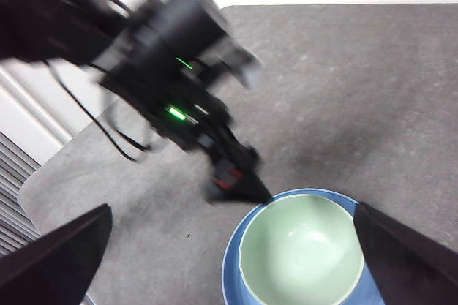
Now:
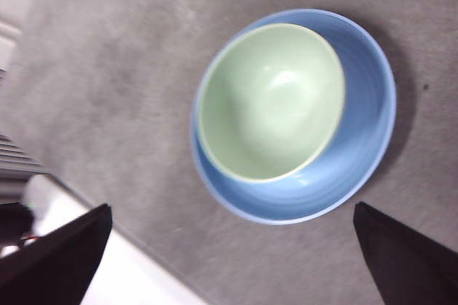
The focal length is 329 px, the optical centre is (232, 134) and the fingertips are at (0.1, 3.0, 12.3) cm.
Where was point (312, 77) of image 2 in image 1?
[336, 241]
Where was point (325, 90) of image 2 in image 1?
[346, 255]
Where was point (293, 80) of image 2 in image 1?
[319, 239]
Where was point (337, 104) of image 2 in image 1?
[355, 272]
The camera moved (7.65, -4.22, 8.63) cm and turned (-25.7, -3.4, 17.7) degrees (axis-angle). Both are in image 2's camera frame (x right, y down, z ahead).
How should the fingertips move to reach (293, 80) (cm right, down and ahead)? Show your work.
In image 1: (319, 239)
Lens distortion: small
Corrected for the turn = (319, 239) rotated by (25.7, 3.4, -17.7) degrees = (343, 56)
Parallax in x = 343 - 293 = 50 px
Pixels from centre = 343 - 232 = 111 px
Depth = (focal length * move right - pixels from centre * move ahead) / parallax = (329 * 7.65 - 111 * 8.63) / 50 = (2516.85 - 957.93) / 50 = 1558.92 / 50 = 31.2 cm
Right of the camera = (x - centre x) * depth / focal length = (293 - 232) * 31.2 / 329 = 5.8 cm
Down from the camera = (y - centre y) * depth / focal length = (80 - 134) * 31.2 / 329 = -5.1 cm
From the fingertips = (right, down, depth) - fingertips = (5.8, -5.1, 31.2) - (0.1, 3.0, 12.3) = (5.7, -8.1, 18.9) cm
Between the fingers? no
